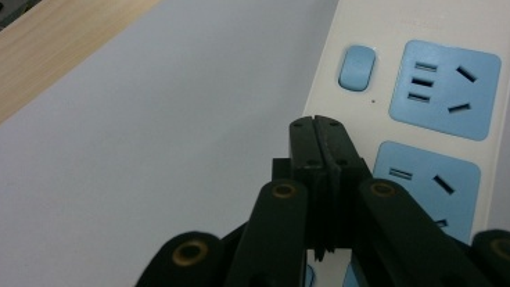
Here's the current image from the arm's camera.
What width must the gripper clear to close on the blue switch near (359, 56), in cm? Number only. 1.1
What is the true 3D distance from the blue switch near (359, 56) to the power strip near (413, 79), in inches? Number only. 0.9
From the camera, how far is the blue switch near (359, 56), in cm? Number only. 12.0
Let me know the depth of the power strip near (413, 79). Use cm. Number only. 11.5
